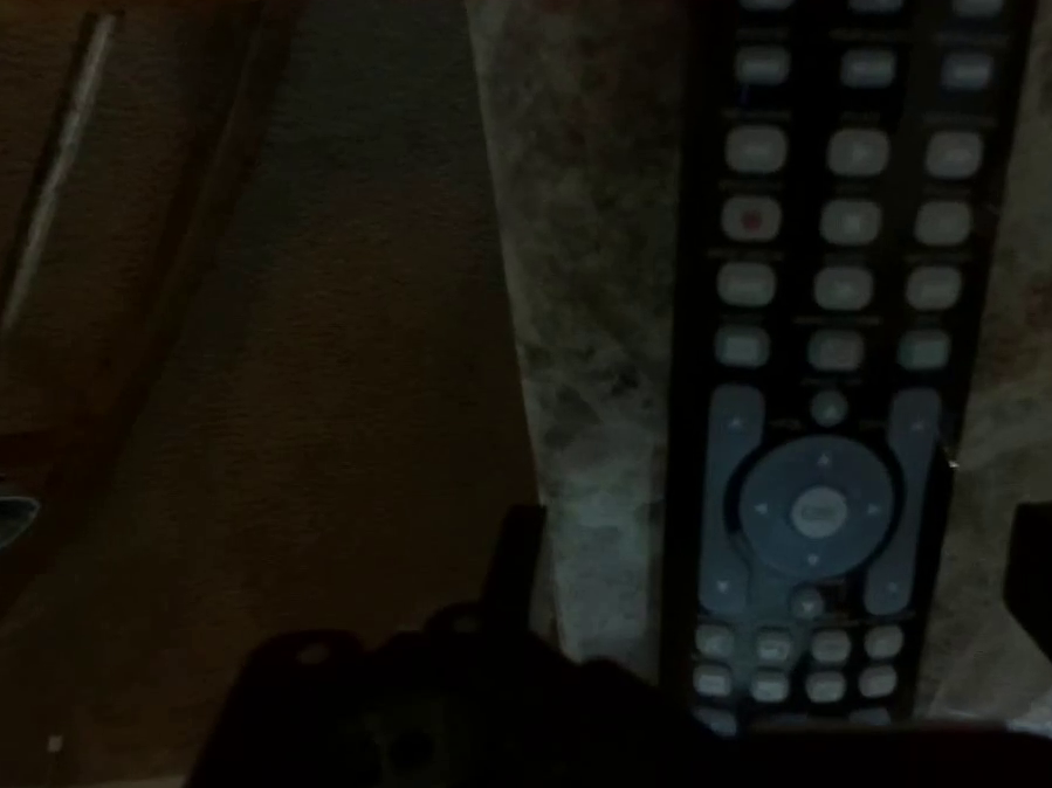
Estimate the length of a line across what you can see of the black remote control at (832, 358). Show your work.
Actual size ≈ 4.8 cm
Edges: (673, 345), (971, 370)
Apparent size = √((971 − 673)² + (370 − 345)²) = 299 px
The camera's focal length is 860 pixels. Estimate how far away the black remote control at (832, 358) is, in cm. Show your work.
Distance from the camera = focal length × actual size / apparent size = 860 × 4.8 / 299 = 13.8 cm
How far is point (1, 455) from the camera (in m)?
0.63
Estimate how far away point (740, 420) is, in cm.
13.6
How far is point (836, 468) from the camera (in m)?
0.14
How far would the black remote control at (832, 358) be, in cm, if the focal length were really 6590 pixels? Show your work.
Distance from the camera = focal length × actual size / apparent size = 6590 × 4.8 / 299 = 105.8 cm
